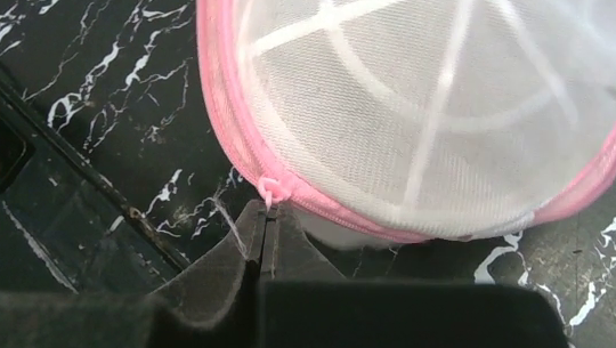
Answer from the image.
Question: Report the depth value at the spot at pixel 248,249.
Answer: ~4.1 inches

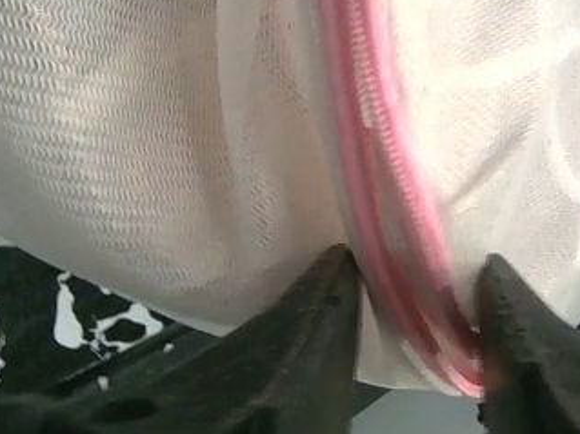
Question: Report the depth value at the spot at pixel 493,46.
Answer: ~5.2 inches

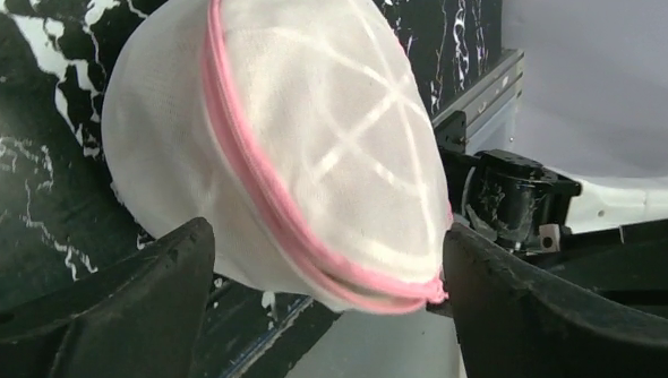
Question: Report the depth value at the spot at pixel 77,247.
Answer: ~9.7 inches

